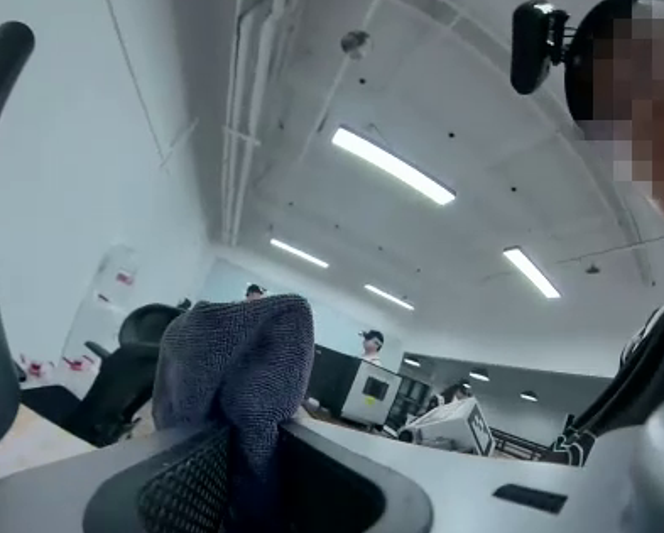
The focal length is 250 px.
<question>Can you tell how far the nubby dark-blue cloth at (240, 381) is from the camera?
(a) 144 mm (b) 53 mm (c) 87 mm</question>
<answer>(c)</answer>
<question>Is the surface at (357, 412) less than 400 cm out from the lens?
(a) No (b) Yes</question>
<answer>(b)</answer>
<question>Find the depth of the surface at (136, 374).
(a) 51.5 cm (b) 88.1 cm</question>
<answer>(a)</answer>
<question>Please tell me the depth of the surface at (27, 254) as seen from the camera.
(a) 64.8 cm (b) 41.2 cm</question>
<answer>(a)</answer>
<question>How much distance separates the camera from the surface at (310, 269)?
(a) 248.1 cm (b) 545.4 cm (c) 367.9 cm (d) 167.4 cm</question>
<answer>(b)</answer>
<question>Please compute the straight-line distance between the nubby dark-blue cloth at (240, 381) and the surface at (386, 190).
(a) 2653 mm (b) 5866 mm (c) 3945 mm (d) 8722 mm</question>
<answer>(c)</answer>
